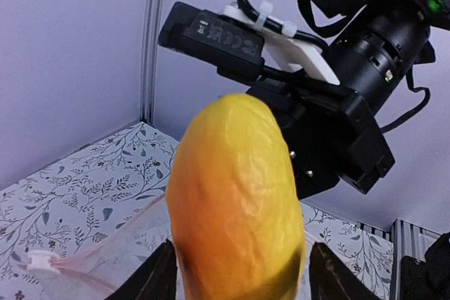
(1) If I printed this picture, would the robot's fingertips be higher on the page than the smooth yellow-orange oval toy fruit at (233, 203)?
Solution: No.
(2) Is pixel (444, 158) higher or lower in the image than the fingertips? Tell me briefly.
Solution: Pixel (444, 158) is higher in the image.
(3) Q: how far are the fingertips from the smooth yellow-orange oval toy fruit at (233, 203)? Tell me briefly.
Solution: Something like 3 centimetres.
